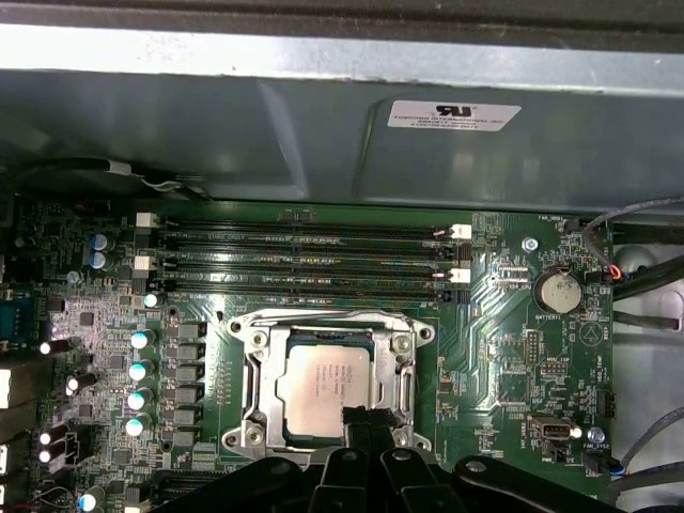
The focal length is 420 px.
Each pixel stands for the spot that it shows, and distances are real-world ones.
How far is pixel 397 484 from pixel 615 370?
0.602 feet

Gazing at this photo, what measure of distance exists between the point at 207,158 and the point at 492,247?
0.465ft

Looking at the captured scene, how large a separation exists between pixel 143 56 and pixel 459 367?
0.191 metres

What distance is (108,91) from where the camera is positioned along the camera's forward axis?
0.339 feet

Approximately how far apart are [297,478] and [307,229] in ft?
0.413

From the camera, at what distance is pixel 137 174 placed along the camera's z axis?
7.04 inches

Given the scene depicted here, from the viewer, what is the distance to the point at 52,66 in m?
0.065

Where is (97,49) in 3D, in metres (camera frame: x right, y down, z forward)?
(-0.038, -0.033, 0.065)

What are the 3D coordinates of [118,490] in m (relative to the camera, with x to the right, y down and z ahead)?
(-0.110, 0.112, 0.205)

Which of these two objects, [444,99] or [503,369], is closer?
[444,99]

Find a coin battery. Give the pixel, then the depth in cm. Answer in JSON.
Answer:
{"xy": [555, 289], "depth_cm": 20.7}

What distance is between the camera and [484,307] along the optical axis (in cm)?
21.2

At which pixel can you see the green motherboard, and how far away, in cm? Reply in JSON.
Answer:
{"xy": [502, 353], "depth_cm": 21.1}

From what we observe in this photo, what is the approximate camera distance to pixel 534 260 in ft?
0.702

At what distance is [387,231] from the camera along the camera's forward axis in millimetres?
210

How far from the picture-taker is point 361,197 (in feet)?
0.660

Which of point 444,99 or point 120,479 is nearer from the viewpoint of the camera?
point 444,99

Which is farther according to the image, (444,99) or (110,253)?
(110,253)

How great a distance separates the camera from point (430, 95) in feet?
0.308

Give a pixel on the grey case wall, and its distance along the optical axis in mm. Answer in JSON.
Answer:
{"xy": [322, 128], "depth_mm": 117}

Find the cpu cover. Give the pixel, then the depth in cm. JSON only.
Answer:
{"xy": [403, 369], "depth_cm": 20.4}
